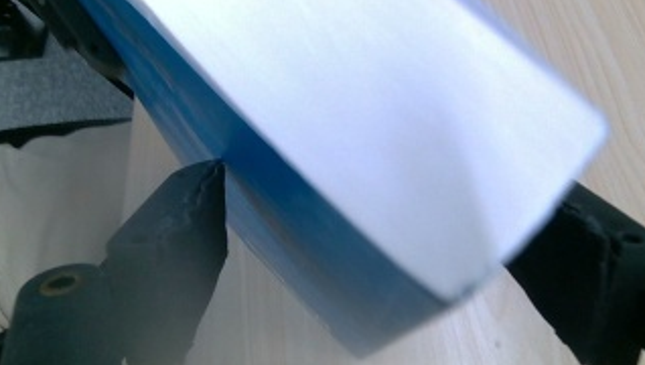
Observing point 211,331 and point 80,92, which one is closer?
point 211,331

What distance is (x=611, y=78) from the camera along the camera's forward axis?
33.1 cm

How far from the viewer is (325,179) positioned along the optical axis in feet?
0.240

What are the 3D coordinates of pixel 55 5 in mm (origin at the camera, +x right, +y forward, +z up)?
(-99, 160, 66)

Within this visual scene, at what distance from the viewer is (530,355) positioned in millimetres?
260

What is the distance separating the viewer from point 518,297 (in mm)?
273

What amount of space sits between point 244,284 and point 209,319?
2.9 centimetres

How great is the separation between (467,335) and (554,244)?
0.207m

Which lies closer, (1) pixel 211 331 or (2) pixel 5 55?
(1) pixel 211 331

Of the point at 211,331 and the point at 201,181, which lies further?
the point at 211,331

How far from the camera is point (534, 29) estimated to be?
35.4 cm

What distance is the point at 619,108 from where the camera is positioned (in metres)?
0.321

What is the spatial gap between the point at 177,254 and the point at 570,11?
399mm

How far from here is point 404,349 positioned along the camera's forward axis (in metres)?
0.265

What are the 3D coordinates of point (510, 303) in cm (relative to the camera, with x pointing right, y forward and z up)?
(11.5, 27.2, -7.4)

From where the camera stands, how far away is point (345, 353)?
0.874 ft

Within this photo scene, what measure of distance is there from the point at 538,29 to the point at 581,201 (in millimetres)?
333

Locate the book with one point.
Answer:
(333, 71)
